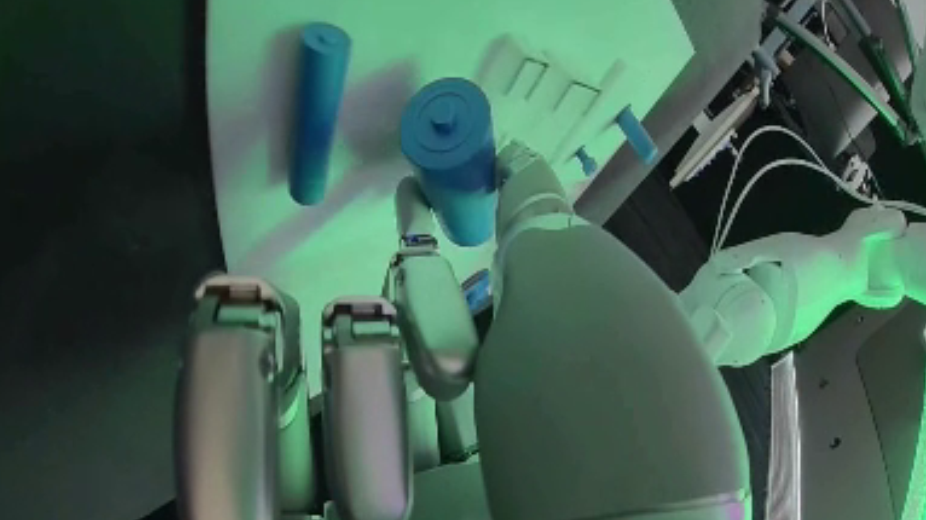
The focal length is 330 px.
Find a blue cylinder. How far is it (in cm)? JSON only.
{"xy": [322, 64], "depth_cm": 7.1}
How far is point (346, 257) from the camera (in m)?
0.176
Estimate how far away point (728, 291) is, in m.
0.295
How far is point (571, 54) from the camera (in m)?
0.162
